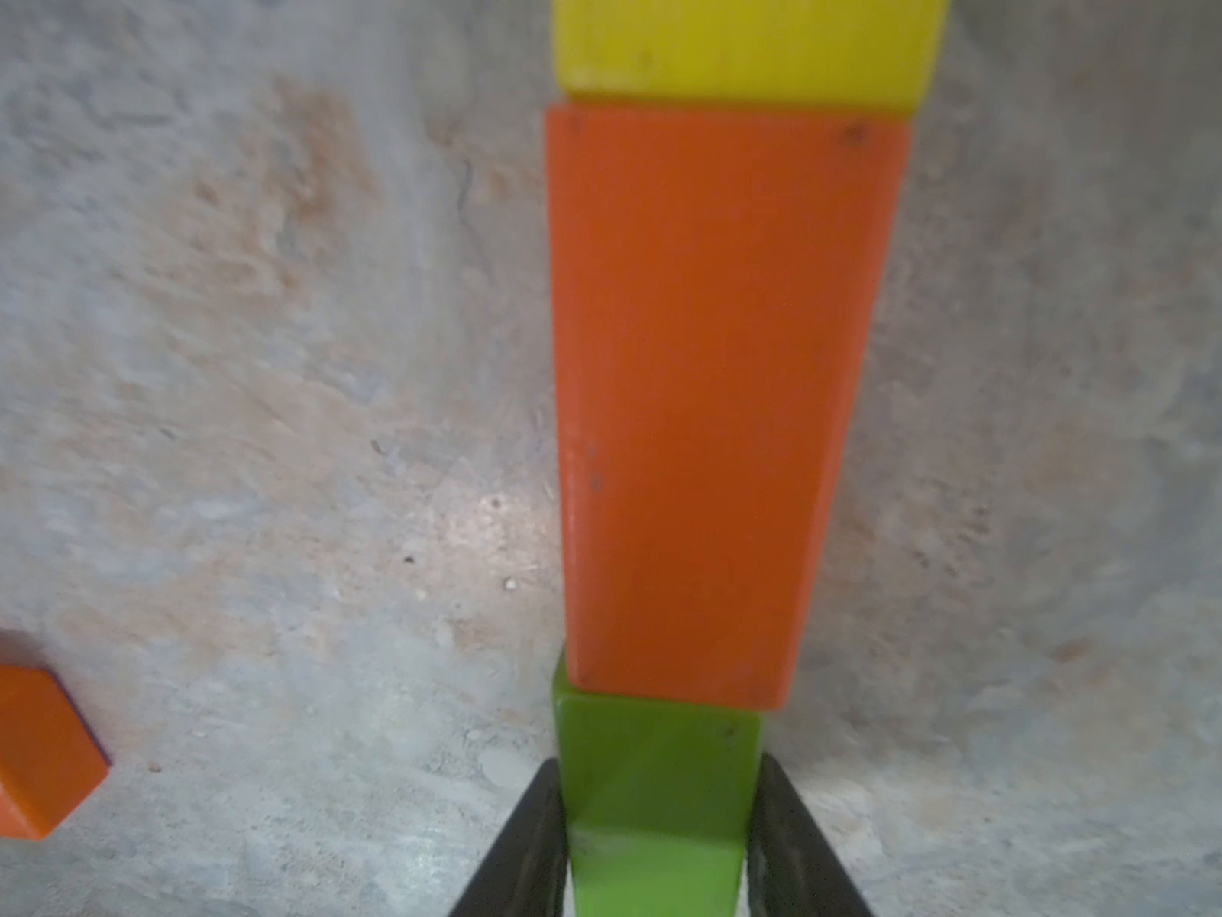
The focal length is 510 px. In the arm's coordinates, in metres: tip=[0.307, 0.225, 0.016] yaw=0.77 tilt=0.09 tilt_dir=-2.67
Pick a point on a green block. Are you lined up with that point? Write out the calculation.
Green block: at (661, 762)
Spot straight below the gripper: (660, 779)
Offset right in the picture ~ 0.001 m
Offset up in the picture ~ 0.021 m
Picture right, in the arm's axes = (cos(yaw), sin(yaw)) = (cos(0.77), sin(0.77)) = (0.718, 0.696)
Picture up, in the arm's axes = (-sin(yaw), cos(yaw)) = (-0.696, 0.718)
Move = offset right * picture right + offset up * picture up = 0.001 * (0.718, 0.696) + 0.021 * (-0.696, 0.718) = (-0.014, 0.016) m
New position = tip + move = (0.307, 0.225) + (-0.014, 0.016) = (0.293, 0.241) m
Distance to move = sqrt((-0.014)**2 + 0.016**2) = 0.021 m
Lined up (within 0.02 m)? 0.021 >= 0.02, so no
